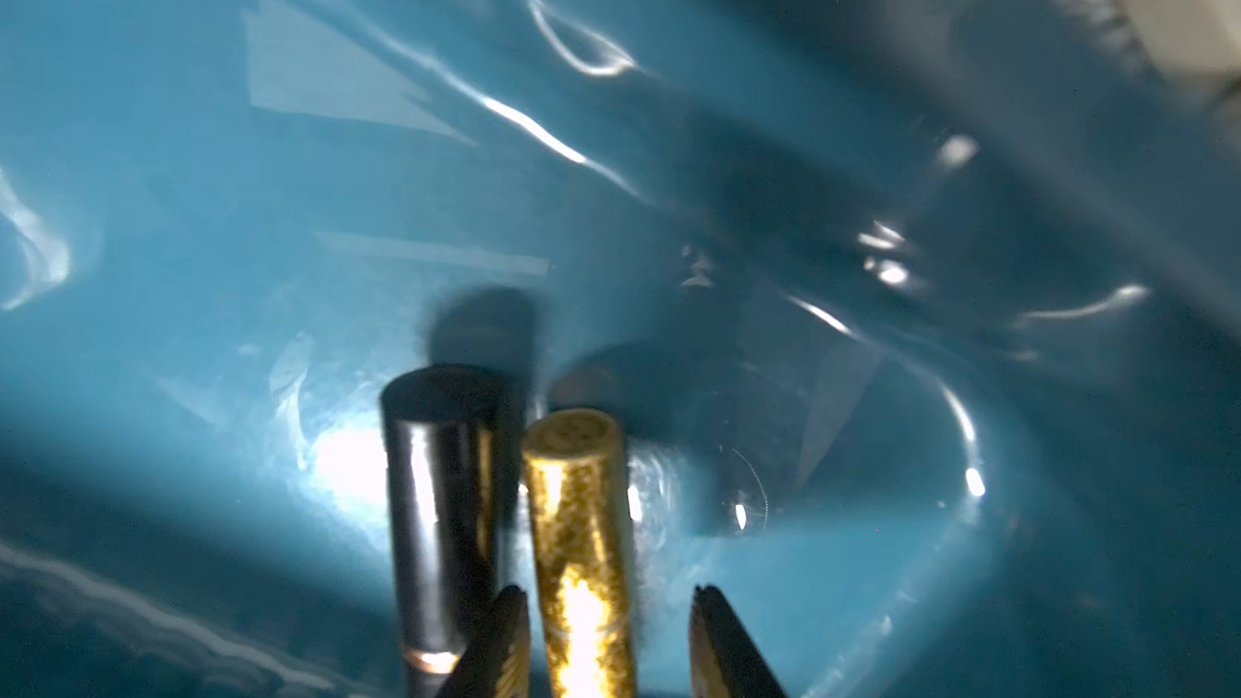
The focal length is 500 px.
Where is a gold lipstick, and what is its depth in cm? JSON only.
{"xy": [572, 448], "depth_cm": 8.1}
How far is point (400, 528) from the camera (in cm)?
8.3
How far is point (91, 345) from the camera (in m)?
0.091
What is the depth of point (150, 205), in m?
0.082
